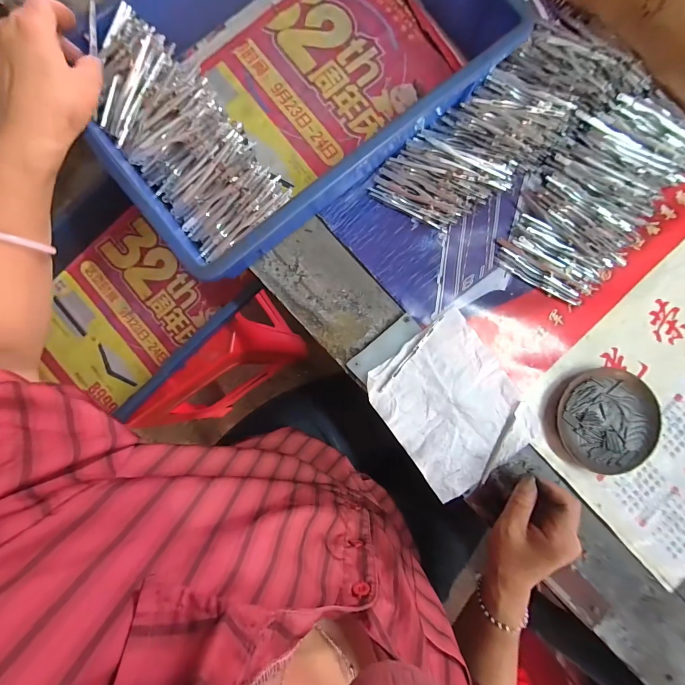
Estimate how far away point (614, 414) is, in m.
0.361
